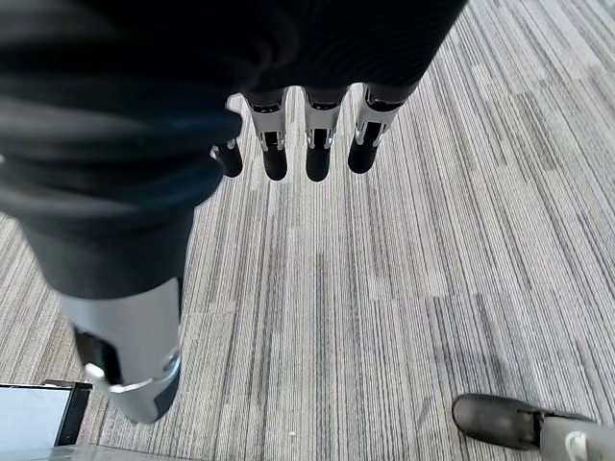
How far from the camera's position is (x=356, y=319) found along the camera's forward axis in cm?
59.4

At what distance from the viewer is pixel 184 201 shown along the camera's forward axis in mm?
60

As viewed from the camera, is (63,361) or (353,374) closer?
(353,374)

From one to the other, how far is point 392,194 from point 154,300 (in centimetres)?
69.0

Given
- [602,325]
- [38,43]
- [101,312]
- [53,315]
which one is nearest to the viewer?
[38,43]

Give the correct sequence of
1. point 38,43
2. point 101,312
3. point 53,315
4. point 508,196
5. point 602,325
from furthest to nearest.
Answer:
point 53,315 → point 508,196 → point 602,325 → point 101,312 → point 38,43

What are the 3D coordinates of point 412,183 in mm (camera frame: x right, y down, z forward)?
(273, -139, 690)

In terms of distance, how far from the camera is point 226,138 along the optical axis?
0.212 feet

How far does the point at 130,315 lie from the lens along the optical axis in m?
0.065

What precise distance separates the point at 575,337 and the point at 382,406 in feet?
1.086

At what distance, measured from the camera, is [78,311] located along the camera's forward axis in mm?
61

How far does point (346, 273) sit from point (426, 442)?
31.6 centimetres

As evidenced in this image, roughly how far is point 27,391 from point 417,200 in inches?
35.46

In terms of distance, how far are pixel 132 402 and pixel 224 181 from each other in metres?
0.833

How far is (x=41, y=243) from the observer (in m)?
0.053

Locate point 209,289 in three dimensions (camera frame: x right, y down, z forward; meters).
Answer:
(-0.197, 0.106, 0.721)

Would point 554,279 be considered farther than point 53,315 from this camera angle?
No

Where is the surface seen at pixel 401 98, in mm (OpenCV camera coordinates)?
(38, -51, 106)

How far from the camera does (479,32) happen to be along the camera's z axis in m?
0.832

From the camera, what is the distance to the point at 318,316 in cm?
61.8

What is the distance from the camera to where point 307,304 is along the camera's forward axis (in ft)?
2.086

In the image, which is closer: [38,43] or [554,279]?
[38,43]

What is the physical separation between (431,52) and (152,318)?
93 millimetres
